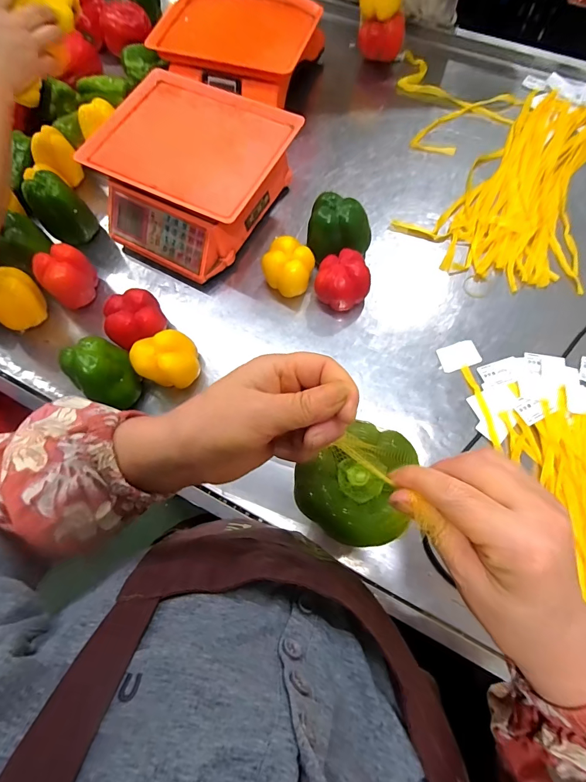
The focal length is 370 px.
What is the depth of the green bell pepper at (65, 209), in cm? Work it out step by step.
Edge pixels: (28, 178), (90, 242)
True size ≈ 15.3 cm
Apparent size = √((90 − 28)² + (242 − 178)²) = 89 px
Depth = focal length × true size ÷ apparent size = 370 × 15.3 ÷ 89 = 63.6 cm
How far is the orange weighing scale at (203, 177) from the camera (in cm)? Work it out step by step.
Edge pixels: (95, 130), (265, 214)
True size ≈ 32.7 cm
Apparent size = √((265 − 95)² + (214 − 130)²) = 190 px
Depth = focal length × true size ÷ apparent size = 370 × 32.7 ÷ 190 = 63.7 cm
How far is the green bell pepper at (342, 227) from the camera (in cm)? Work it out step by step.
Edge pixels: (320, 193), (320, 262)
True size ≈ 11.4 cm
Apparent size = 262 − 193 = 69 px
Depth = focal length × true size ÷ apparent size = 370 × 11.4 ÷ 69 = 61.1 cm
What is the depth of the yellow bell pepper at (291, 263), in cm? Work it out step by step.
Edge pixels: (287, 235), (287, 298)
True size ≈ 10.4 cm
Apparent size = 298 − 235 = 63 px
Depth = focal length × true size ÷ apparent size = 370 × 10.4 ÷ 63 = 61.1 cm
